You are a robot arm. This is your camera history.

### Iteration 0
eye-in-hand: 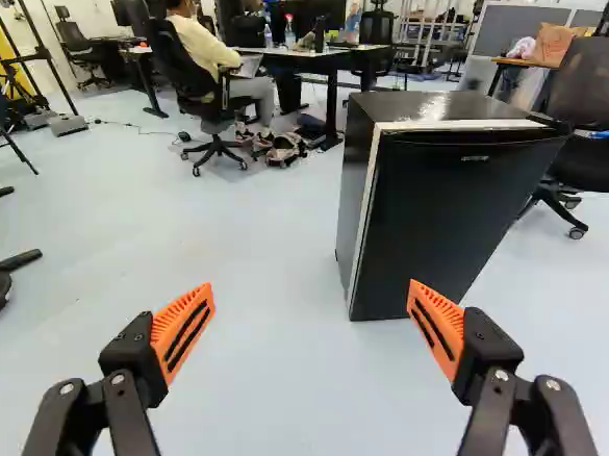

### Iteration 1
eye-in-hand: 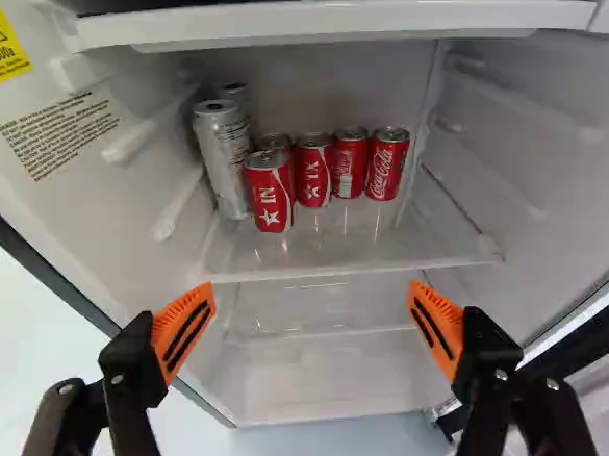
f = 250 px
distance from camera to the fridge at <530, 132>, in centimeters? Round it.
The depth is 25 cm.
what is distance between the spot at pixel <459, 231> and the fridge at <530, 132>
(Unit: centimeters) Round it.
roughly 17 cm
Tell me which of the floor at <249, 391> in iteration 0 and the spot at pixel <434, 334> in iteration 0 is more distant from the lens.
The floor at <249, 391> in iteration 0 is the farther one.
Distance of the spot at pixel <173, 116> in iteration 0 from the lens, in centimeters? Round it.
About 340 cm from the camera.
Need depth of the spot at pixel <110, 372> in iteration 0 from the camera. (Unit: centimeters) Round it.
Maybe 10 cm.
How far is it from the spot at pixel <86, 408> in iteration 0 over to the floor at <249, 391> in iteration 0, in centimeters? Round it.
The distance is about 91 cm.
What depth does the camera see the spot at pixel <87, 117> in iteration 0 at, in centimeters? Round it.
The spot at pixel <87, 117> in iteration 0 sits about 348 cm away.
